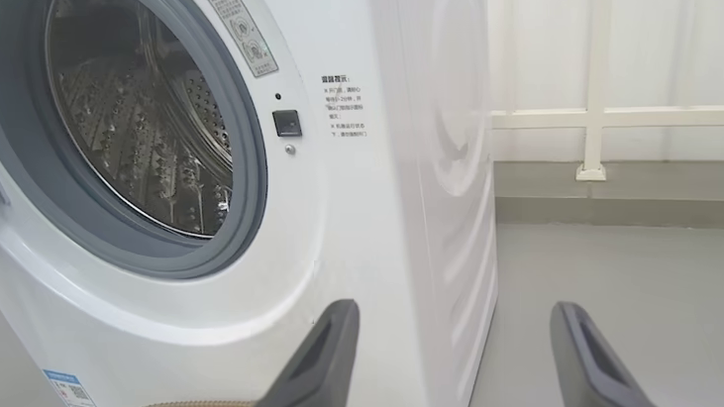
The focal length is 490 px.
- Compare the depth of point x=639, y=154 and the machine at x=400, y=127. Which is farther?
- Point x=639, y=154
- Camera distance of point x=70, y=116? In millimeters, please.
- 616 millimeters
- I want to know how far point x=385, y=30 is from the camera. In millimeters, please.
- 355 millimeters
- Is point x=23, y=57 nearer the camera than point x=692, y=222 is? Yes or no?
- Yes
- What's the z-distance of point x=484, y=306 from the camera? In millimeters, please.
- 763 millimeters
- What's the depth of point x=220, y=337 in this frame? In millimeters, please.
- 560 millimeters
- Taking depth into account, what's the distance between point x=484, y=306 and the machine at x=400, y=127? In millimeters, please.
- 471 millimeters
